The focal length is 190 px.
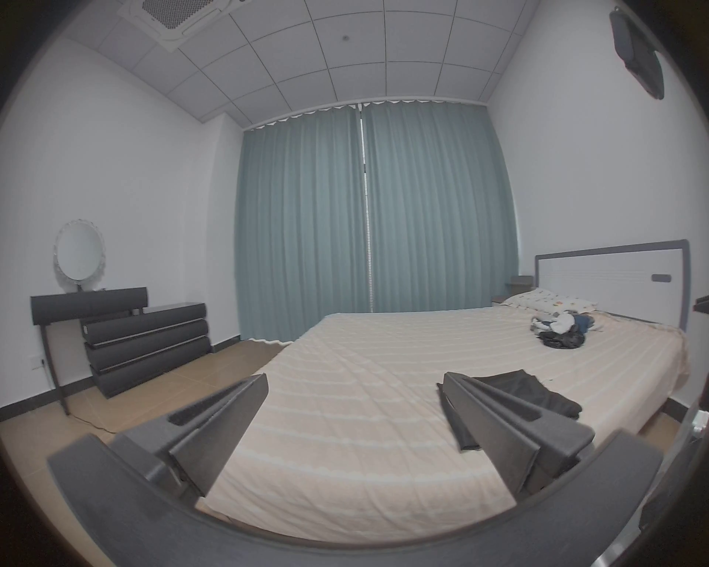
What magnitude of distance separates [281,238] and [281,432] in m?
2.008

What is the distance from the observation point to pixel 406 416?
0.377 metres

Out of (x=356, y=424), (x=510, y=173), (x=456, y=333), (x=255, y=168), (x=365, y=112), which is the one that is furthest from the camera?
(x=255, y=168)

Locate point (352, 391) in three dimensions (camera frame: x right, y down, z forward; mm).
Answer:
(-6, 302, 495)

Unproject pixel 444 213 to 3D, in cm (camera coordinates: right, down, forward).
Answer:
(93.5, -73.3, 181.6)

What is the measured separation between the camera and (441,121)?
1746 mm

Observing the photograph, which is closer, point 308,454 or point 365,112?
point 308,454

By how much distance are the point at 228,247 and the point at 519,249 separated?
3358 mm

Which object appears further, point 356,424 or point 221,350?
point 221,350

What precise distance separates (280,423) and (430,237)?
1.936 meters

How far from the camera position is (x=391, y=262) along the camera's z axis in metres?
1.917

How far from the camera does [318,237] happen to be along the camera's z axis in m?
1.980

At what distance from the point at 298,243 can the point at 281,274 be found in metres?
0.401

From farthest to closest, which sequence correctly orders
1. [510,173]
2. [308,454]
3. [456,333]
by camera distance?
1. [510,173]
2. [456,333]
3. [308,454]

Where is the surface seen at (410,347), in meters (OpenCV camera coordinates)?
(0.254, 0.285, 0.818)

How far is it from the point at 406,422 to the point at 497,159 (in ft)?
8.925

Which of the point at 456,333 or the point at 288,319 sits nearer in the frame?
the point at 456,333

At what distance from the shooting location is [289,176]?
78.59 inches

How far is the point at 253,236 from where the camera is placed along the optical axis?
2080mm

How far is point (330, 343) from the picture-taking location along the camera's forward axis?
917mm

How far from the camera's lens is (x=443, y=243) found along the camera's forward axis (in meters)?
1.840

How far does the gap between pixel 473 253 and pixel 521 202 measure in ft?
2.672

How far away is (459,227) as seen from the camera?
1805 mm
